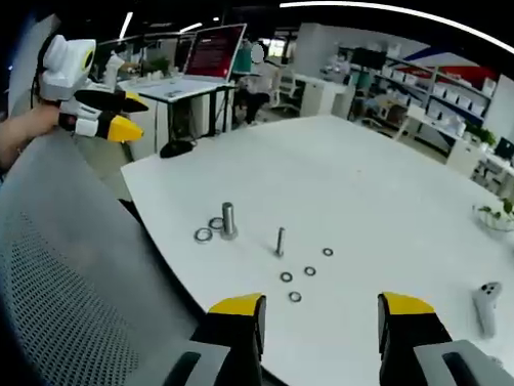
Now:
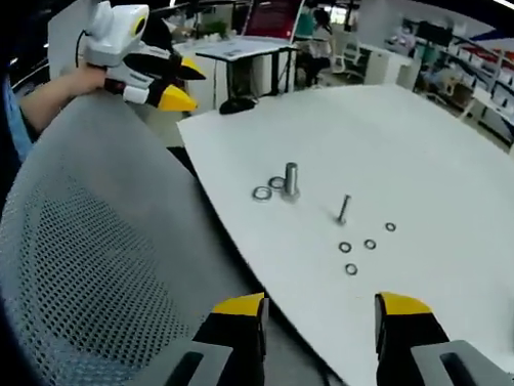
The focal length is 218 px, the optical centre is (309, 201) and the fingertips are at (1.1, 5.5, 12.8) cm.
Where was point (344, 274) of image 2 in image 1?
[288, 302]
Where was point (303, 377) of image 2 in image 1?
out of view
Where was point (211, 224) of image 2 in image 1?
[160, 270]
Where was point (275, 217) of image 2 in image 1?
[217, 256]
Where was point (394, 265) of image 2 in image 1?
[337, 286]
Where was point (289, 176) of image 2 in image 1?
[226, 216]
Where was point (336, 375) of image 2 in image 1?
out of view
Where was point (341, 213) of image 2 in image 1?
[278, 245]
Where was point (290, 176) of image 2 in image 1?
[227, 216]
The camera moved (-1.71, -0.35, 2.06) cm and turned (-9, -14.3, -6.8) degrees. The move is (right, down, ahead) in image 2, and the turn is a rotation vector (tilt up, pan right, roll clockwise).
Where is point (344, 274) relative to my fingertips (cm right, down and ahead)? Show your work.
Match in image 1: (288, 302)
Lens distortion: too large to triangulate
Depth by eye ≈ 29.0 cm
Right of the camera ≈ 4.9 cm
Down from the camera ≈ 10.2 cm
Offset = (right, down, depth) - fingertips = (4.9, 10.2, 29.0) - (1.1, 5.5, 12.8) = (3.8, 4.7, 16.2) cm
Between the fingers? no
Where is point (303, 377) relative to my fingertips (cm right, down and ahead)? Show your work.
Match in image 1: out of view, so can't triangulate
Depth by eye ≈ 18.8 cm
Right of the camera ≈ -0.7 cm
Down from the camera ≈ 20.2 cm
Offset = (right, down, depth) - fingertips = (-0.7, 20.2, 18.8) - (1.1, 5.5, 12.8) = (-1.8, 14.7, 6.0) cm
Between the fingers? no
